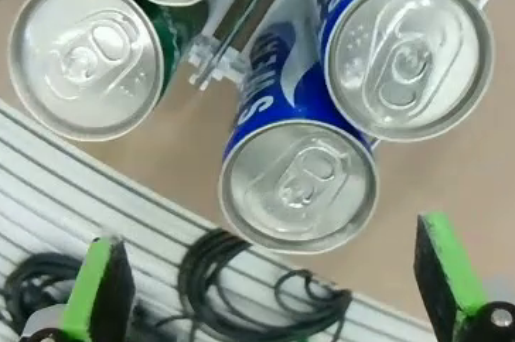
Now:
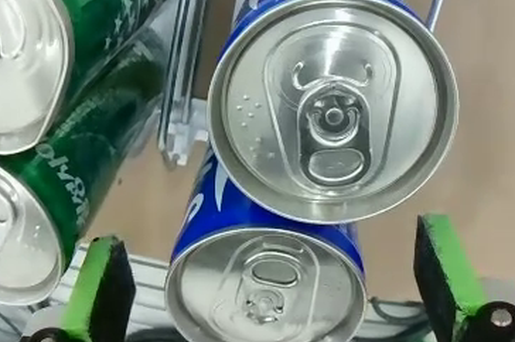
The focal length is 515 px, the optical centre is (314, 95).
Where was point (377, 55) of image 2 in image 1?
[451, 33]
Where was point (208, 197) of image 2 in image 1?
[279, 98]
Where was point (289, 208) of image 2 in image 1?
[353, 117]
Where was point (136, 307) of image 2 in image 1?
[51, 228]
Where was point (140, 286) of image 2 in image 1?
[67, 207]
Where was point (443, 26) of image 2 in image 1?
hidden
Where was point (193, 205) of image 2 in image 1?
[260, 103]
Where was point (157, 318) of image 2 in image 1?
[71, 244]
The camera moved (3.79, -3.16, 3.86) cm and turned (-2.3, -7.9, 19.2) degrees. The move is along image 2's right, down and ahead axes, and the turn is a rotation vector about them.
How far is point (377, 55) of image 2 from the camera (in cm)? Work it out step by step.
Match in image 1: (451, 33)
Lens distortion: small
Corrected for the turn = (451, 33) rotated by (2.3, 7.9, -19.2) degrees = (497, -47)
Shift in x = 497 - 377 = 120 px
Pixels from centre = 497 - 314 = 183 px
Depth = (focal length · move right - pixels from centre · move ahead) / shift = (515 · 3.79 - 183 · 3.86) / 120 = (1951.85 - 706.38) / 120 = 1245.47 / 120 = 10.4 cm
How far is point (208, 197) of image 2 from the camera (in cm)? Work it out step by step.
Match in image 1: (279, 98)
Lens distortion: small
Corrected for the turn = (279, 98) rotated by (2.3, 7.9, -19.2) degrees = (348, 77)
Shift in x = 348 - 208 = 140 px
Pixels from centre = 348 - 314 = 34 px
Depth = (focal length · move right - pixels from centre · move ahead) / shift = (515 · 3.79 - 34 · 3.86) / 140 = (1951.85 - 131.24) / 140 = 1820.61 / 140 = 13.0 cm
